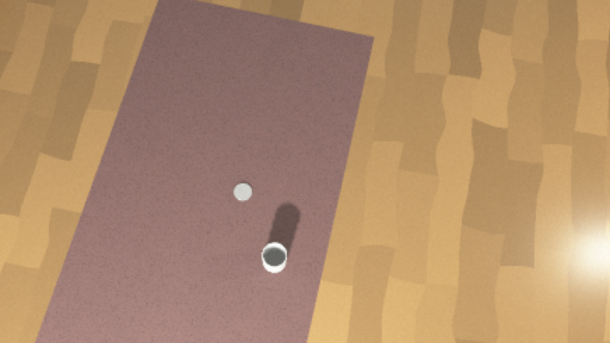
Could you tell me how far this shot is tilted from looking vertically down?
20°
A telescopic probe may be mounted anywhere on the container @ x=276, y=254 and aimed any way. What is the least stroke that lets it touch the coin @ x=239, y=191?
3.1 inches
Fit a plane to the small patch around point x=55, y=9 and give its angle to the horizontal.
0°
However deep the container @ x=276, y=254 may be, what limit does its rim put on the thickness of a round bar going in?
1.2 inches
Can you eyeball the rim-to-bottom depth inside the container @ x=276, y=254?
1.4 inches
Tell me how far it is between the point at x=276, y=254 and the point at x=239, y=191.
4.1 inches
